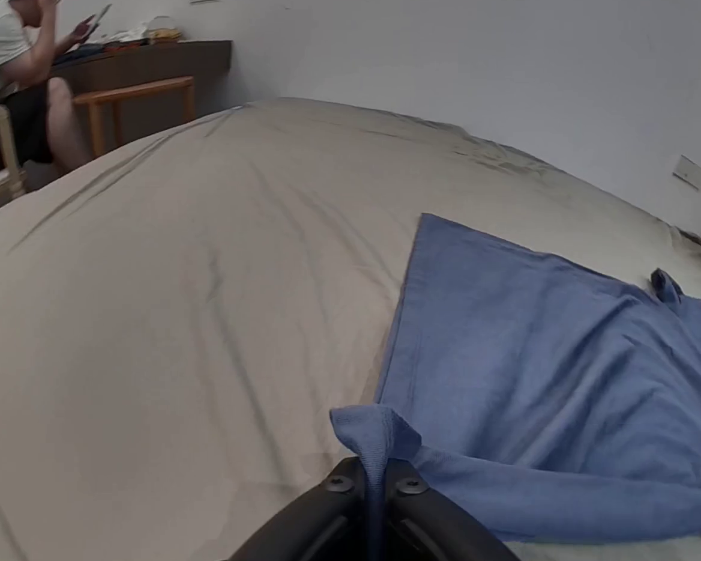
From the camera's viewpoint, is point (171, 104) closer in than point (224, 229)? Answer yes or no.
no

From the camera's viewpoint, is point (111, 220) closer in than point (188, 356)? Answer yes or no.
no

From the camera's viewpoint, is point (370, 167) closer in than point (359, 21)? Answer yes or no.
yes

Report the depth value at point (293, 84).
129.0 centimetres

